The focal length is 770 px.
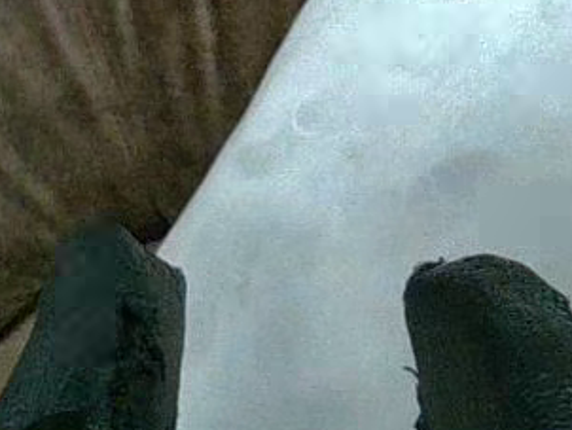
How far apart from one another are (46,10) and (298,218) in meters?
0.360

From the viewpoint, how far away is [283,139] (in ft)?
0.959

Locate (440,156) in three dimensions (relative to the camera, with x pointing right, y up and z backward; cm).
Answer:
(4.9, 1.9, -24.9)

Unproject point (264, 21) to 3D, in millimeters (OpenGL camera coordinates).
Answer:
(-16, 138, -552)

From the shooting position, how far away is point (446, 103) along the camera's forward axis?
0.256 meters

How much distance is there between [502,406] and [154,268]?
0.123ft

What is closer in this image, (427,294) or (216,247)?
(427,294)

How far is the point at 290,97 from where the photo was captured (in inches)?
11.95

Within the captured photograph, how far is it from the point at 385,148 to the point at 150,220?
1.371 feet

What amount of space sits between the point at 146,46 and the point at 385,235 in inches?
14.36

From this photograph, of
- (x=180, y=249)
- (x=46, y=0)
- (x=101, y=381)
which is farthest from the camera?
(x=46, y=0)

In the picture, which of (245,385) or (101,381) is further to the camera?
(245,385)

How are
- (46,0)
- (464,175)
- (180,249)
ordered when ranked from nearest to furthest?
(464,175), (180,249), (46,0)

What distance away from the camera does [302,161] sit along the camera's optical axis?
28.1 centimetres

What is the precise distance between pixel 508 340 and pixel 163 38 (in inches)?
20.47

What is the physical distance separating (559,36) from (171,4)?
0.362m

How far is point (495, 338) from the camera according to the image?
0.076m

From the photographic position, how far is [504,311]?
79 millimetres

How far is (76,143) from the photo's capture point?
1.928ft

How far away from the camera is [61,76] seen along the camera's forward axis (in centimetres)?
56.4

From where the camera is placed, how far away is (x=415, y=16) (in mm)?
287

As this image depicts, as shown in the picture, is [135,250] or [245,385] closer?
[135,250]

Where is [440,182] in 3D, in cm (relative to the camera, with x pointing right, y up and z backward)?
(4.9, 1.0, -24.8)
